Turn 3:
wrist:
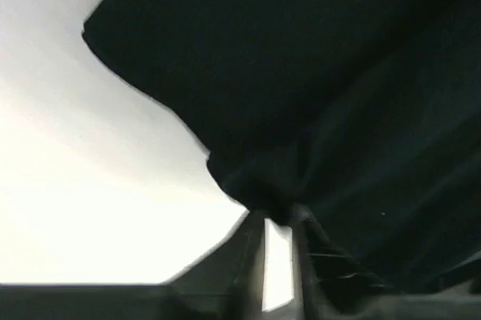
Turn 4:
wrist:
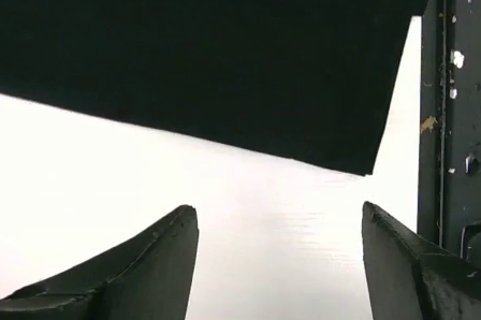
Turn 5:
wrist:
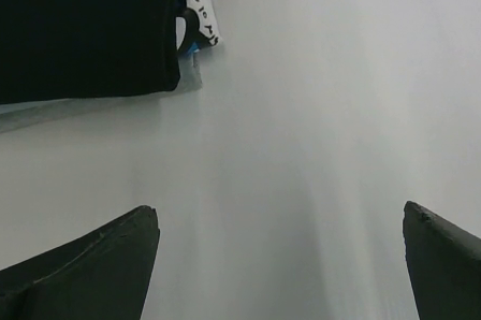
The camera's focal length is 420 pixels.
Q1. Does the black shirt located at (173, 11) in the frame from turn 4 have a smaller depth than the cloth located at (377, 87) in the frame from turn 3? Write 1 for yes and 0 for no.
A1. 0

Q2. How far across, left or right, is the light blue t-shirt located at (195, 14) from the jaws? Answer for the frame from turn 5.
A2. left by 4.5 centimeters

